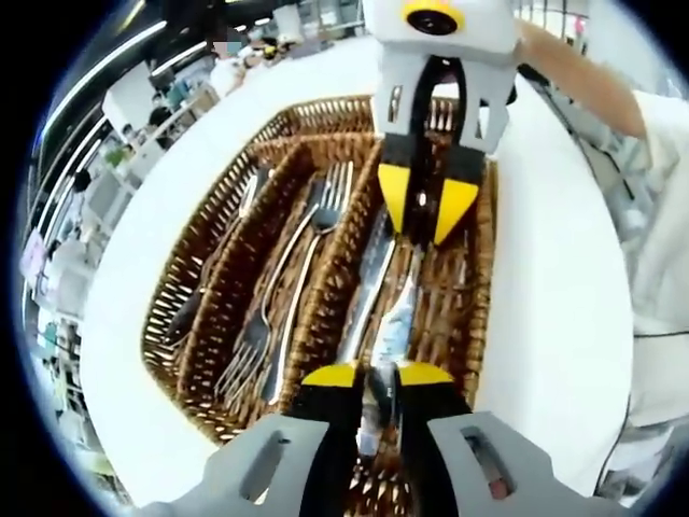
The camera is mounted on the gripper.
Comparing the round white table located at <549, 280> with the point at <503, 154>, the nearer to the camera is the round white table located at <549, 280>.
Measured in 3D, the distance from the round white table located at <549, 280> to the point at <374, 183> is 0.163 m.
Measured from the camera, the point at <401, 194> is 0.141 m away.
